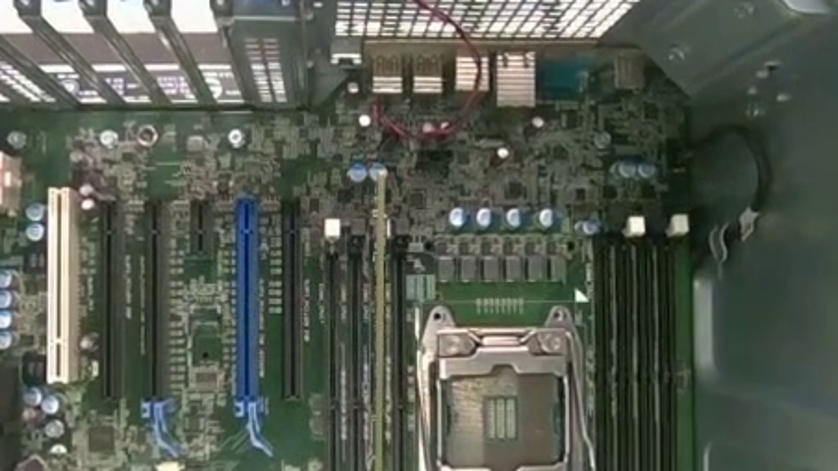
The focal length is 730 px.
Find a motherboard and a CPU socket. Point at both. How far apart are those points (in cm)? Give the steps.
Motherboard: pixel (288, 330), depth ≈ 33.2 cm
CPU socket: pixel (505, 432), depth ≈ 33.3 cm
Gap across the image ≈ 10.9 cm
Depth gap = 33.3 − 33.2 = 0.1 cm
Total distance = √(gap across the image² + depth gap²) = √(10.9² + 0.1²) = 10.9 cm
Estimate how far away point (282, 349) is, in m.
0.333
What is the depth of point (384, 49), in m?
0.310
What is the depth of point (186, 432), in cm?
33.1
